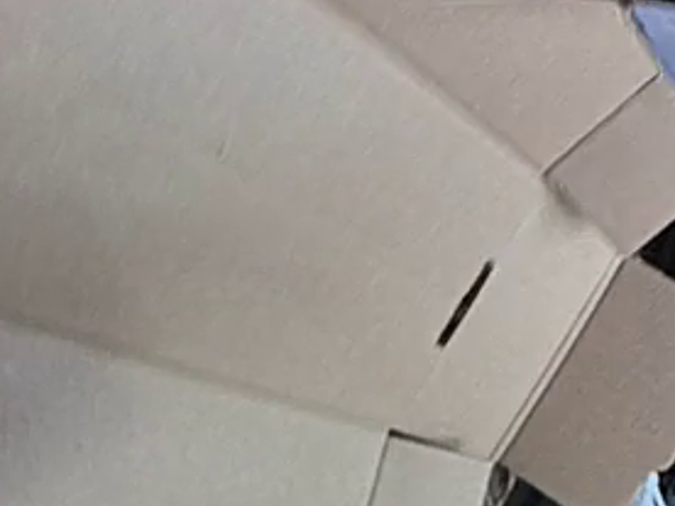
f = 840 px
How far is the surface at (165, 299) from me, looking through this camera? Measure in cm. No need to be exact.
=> 19 cm
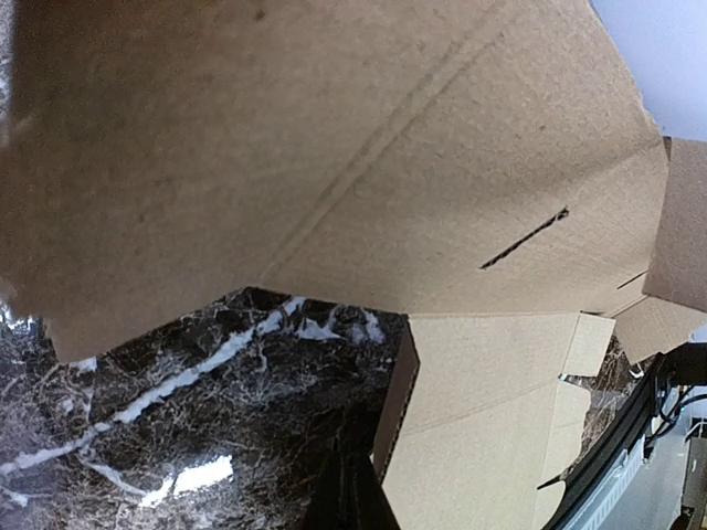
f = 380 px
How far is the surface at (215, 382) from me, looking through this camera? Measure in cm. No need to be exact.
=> 14 cm
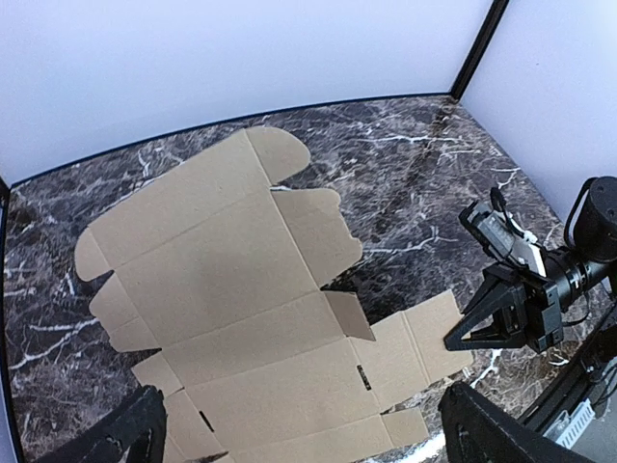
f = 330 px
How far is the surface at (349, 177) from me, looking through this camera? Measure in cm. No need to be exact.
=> 58 cm
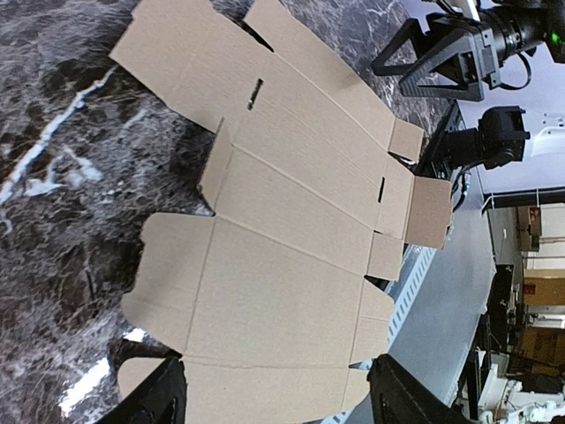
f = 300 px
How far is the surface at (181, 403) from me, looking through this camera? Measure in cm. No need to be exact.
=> 8 cm
